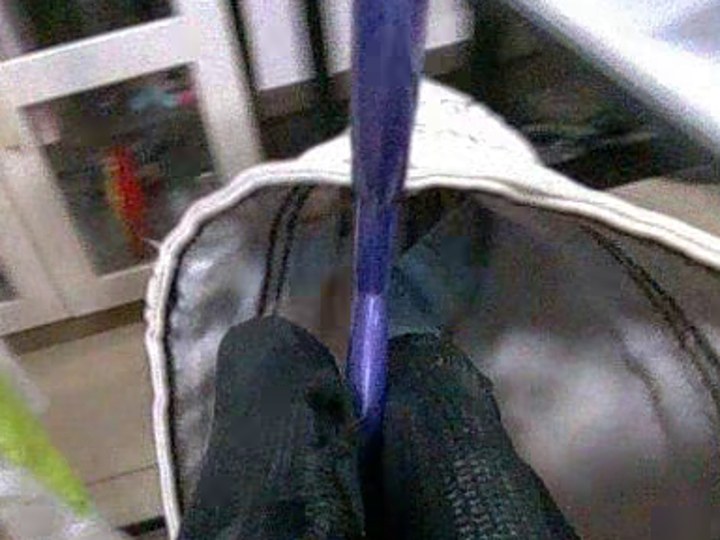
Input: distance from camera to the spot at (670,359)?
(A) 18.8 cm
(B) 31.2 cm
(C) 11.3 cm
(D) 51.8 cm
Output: C
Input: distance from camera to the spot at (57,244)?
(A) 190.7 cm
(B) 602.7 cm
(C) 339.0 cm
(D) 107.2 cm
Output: D
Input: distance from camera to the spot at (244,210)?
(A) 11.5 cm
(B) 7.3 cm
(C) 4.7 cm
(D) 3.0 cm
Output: A
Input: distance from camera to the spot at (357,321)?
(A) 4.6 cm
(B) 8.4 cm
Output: B
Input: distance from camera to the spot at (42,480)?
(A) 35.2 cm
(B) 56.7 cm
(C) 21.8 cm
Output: B
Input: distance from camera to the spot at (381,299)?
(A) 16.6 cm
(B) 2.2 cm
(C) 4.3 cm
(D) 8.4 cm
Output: D
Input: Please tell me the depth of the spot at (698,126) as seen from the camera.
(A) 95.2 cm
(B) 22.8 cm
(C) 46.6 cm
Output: B
